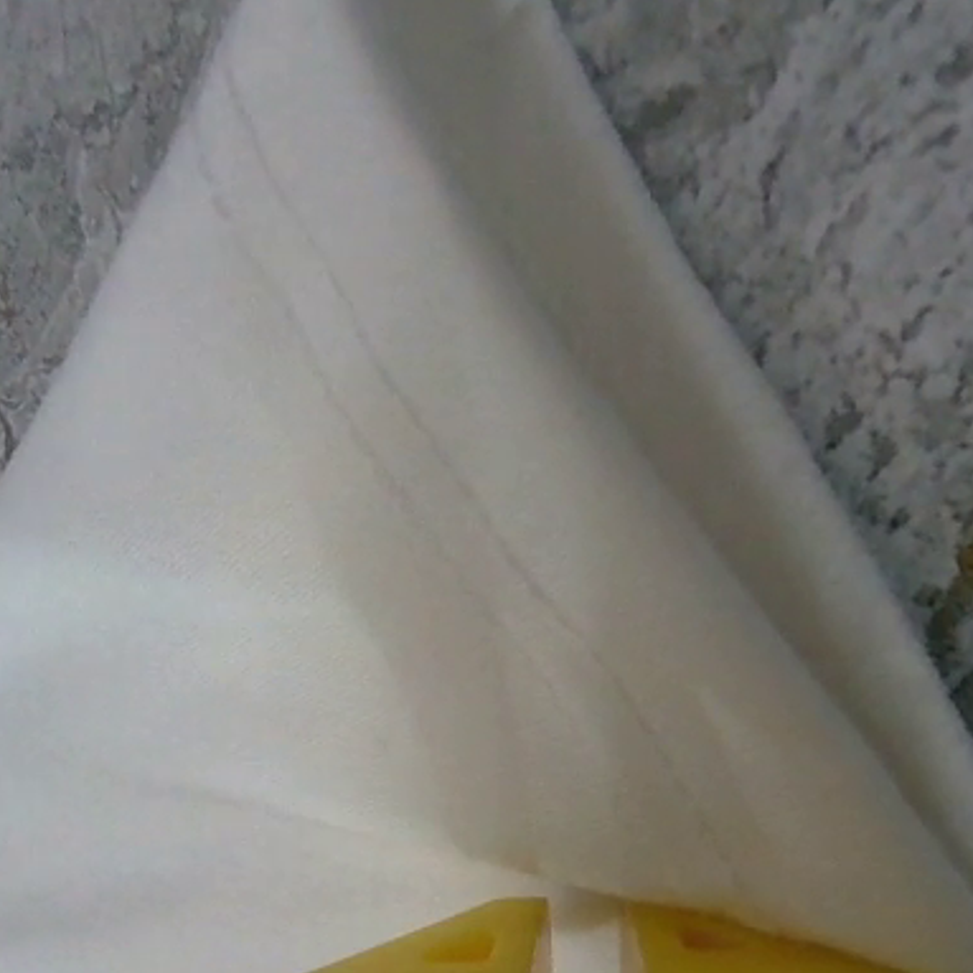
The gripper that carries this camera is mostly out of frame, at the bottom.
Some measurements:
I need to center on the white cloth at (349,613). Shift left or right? left
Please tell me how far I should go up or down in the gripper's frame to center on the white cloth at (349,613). 2.4 cm up
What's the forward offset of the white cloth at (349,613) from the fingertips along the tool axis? 2.0 cm
